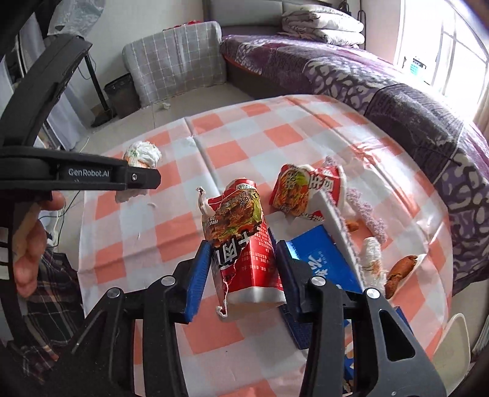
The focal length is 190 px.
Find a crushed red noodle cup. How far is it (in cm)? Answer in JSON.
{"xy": [247, 280], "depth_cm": 9.7}
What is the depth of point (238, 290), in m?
0.096
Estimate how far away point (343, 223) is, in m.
0.167
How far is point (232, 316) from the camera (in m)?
0.104
